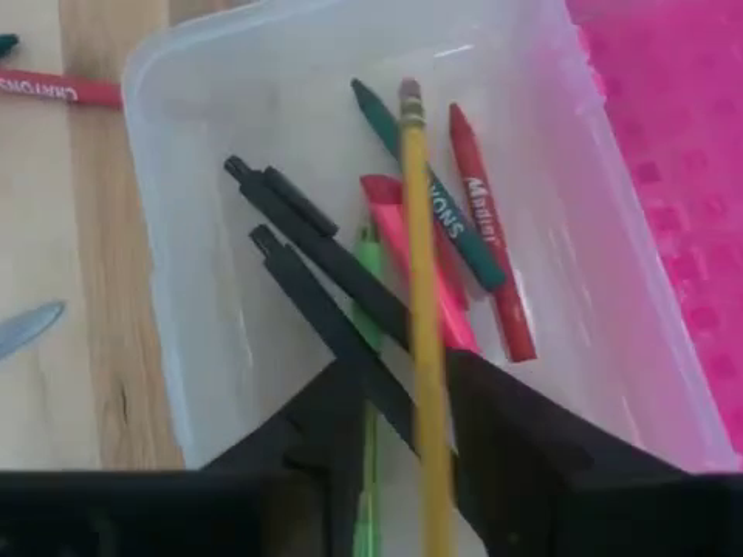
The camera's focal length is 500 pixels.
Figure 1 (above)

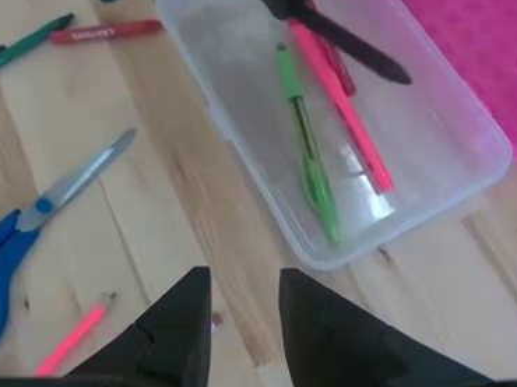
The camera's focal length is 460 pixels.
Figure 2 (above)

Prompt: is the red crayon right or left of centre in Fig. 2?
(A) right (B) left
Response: (B) left

